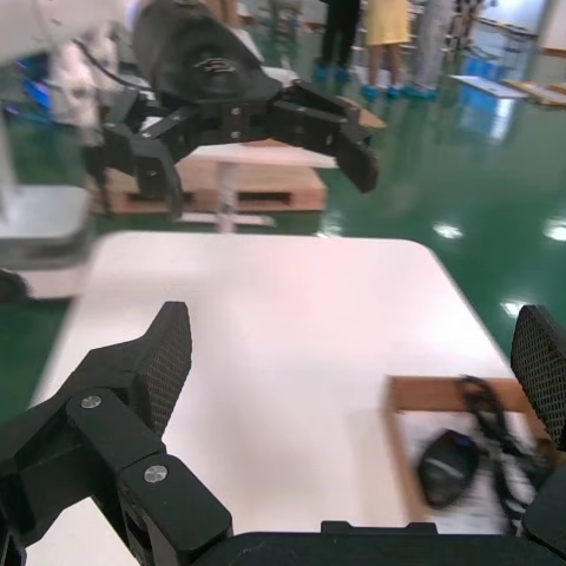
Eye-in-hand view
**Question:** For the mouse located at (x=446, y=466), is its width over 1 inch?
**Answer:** yes

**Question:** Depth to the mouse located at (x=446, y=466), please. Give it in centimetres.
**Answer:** 49.6

